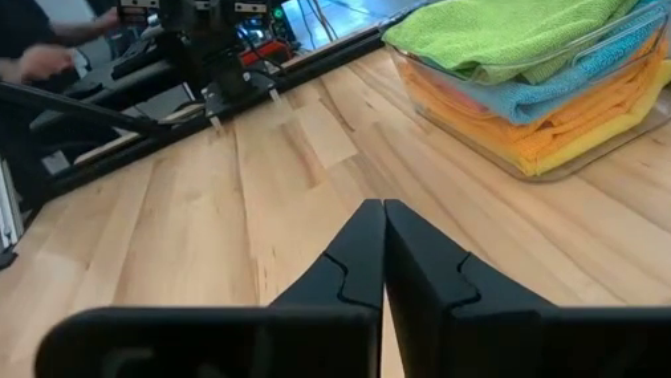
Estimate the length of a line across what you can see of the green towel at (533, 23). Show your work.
Real size ≈ 21.4 cm
Endpoints: (383, 38), (625, 15)
Size in pixels = √((625 − 383)² + (38 − 15)²) = 243 px
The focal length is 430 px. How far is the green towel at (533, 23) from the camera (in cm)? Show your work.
Depth = focal length × real size / size in pixels = 430 × 21.4 / 243 = 37.9 cm
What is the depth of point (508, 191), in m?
0.340
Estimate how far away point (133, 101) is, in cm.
105.6
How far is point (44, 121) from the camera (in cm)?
81.7
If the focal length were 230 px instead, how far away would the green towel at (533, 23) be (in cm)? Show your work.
Depth = focal length × real size / size in pixels = 230 × 21.4 / 243 = 20.3 cm
